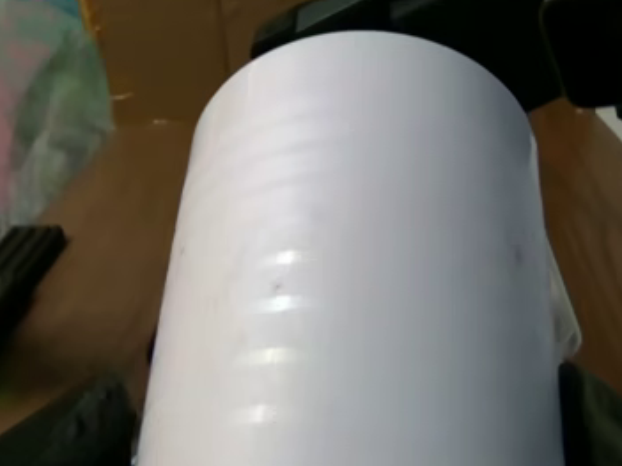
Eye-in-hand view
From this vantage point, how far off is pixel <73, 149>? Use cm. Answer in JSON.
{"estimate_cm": 104.2}

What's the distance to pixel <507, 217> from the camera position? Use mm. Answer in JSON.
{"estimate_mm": 91}

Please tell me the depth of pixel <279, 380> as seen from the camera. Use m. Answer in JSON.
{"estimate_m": 0.074}

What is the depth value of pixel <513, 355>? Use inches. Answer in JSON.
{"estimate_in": 3.2}

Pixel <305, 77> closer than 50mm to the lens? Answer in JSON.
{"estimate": false}

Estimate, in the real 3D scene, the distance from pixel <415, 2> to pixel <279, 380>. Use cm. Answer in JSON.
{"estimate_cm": 12.5}

